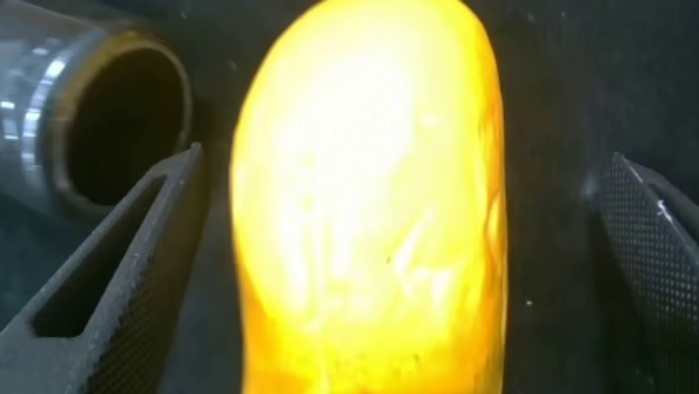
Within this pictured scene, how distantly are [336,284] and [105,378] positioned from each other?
0.04m

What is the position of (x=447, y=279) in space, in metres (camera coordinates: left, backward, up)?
(-0.017, -0.094, -0.014)

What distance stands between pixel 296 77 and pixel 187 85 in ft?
0.11

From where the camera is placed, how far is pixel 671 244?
0.09 meters

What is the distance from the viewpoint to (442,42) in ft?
0.33

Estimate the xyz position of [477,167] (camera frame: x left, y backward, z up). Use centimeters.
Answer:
(-2.3, -9.8, 0.5)

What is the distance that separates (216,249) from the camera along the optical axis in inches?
5.70

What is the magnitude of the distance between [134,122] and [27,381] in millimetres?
66

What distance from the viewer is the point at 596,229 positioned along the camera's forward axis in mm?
137

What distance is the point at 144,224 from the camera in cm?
10.0

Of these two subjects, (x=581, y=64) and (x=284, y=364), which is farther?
(x=581, y=64)

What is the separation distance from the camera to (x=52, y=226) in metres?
0.15

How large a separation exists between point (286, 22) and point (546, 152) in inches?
3.05

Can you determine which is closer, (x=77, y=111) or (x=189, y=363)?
(x=77, y=111)

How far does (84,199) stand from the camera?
114mm

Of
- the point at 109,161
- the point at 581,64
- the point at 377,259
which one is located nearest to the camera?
the point at 377,259

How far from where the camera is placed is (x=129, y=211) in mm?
103

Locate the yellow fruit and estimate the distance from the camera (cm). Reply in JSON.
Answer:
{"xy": [372, 226], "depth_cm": 9.5}
